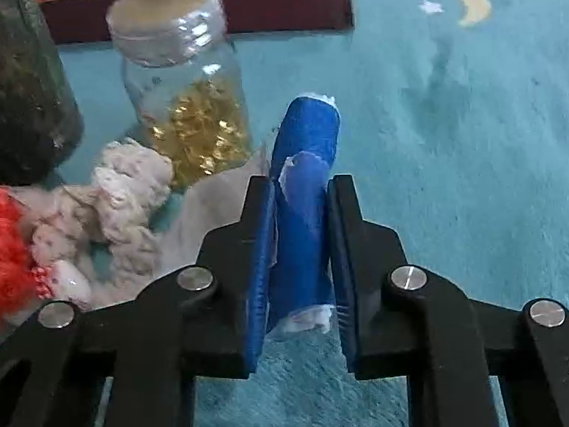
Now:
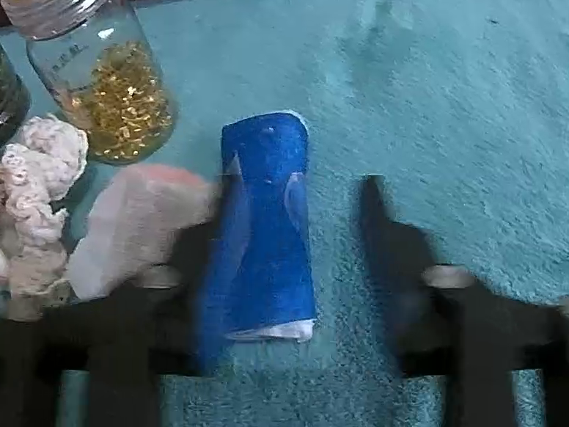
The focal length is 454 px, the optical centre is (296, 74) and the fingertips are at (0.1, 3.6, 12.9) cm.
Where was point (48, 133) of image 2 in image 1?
[133, 158]
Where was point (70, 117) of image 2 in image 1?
[153, 144]
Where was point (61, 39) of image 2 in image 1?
[171, 69]
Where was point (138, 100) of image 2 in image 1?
[227, 135]
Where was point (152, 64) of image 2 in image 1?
[241, 102]
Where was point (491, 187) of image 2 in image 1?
[547, 220]
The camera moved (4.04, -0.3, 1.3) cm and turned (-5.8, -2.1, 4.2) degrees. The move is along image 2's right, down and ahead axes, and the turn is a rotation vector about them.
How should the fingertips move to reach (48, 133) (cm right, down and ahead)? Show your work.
Match in image 1: (133, 158)
Lens distortion: too large to triangulate
Depth ≈ 14.9 cm
Right of the camera ≈ -9.2 cm
Down from the camera ≈ 2.2 cm
Offset = (right, down, depth) − fingertips = (-9.2, 2.2, 14.9) − (0.1, 3.6, 12.9) = (-9.3, -1.4, 2.0) cm
Between the fingers? no
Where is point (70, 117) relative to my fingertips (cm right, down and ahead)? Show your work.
Match in image 1: (153, 144)
Lens distortion: too large to triangulate
Depth ≈ 15.8 cm
Right of the camera ≈ -8.7 cm
Down from the camera ≈ 1.6 cm
Offset = (right, down, depth) − fingertips = (-8.7, 1.6, 15.8) − (0.1, 3.6, 12.9) = (-8.8, -2.0, 2.9) cm
Between the fingers? no
